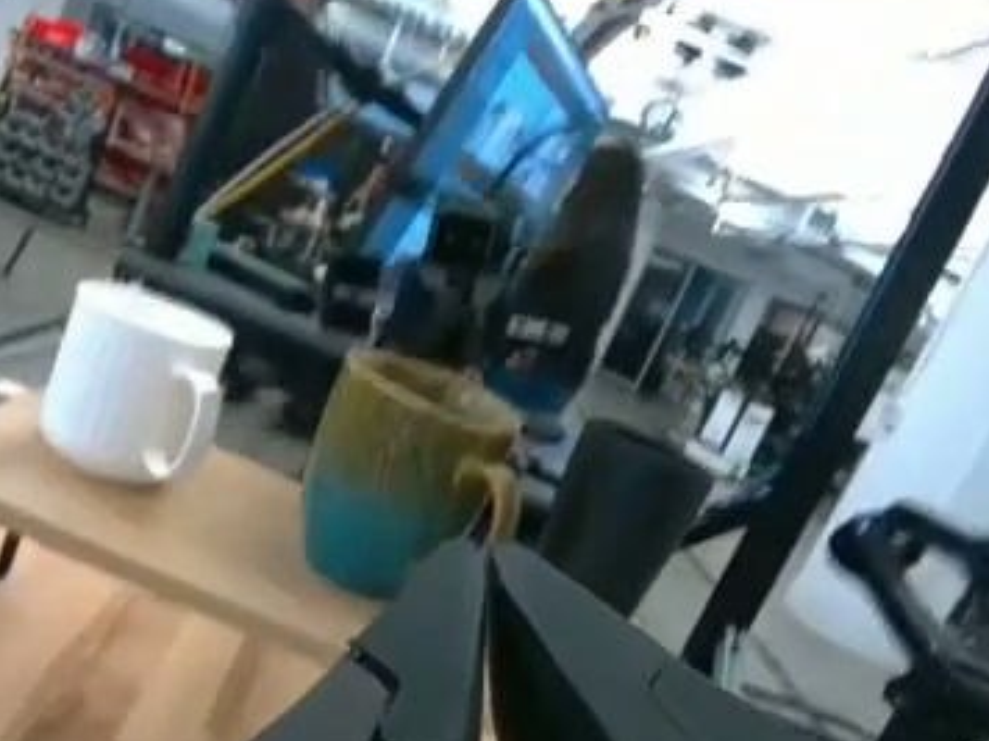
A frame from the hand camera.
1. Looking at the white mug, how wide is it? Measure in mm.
88 mm
